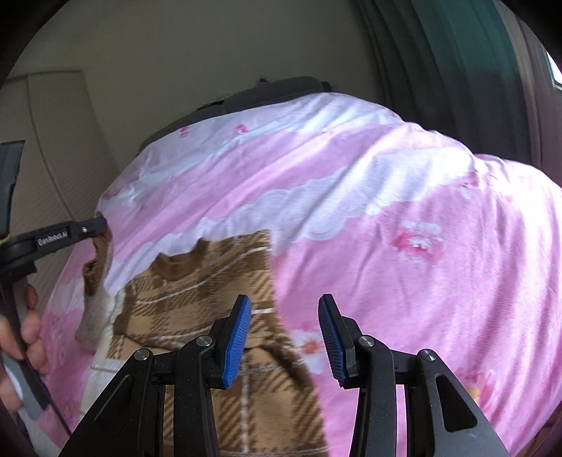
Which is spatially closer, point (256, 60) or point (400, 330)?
point (400, 330)

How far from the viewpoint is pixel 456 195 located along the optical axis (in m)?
0.246

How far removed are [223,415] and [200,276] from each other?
0.206 meters

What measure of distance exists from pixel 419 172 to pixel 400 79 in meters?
1.835

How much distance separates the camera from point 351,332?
78 millimetres

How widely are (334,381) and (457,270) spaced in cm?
18.8

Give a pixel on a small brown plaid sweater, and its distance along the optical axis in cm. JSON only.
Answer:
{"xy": [196, 298], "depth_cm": 28.7}

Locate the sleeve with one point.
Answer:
[95, 298]

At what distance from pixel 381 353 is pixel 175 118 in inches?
91.26

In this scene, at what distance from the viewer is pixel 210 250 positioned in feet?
1.150

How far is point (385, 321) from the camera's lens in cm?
19.8

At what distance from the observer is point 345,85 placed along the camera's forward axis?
1.720m

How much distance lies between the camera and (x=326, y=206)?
322 millimetres

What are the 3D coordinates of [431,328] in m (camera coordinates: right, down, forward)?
(0.153, 0.091, 0.172)

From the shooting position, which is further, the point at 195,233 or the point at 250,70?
the point at 250,70

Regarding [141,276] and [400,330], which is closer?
[400,330]

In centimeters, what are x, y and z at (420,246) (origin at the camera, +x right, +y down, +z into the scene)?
(17.0, 0.6, 23.3)

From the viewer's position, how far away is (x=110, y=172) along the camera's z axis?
66.38 inches

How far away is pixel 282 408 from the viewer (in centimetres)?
15.6
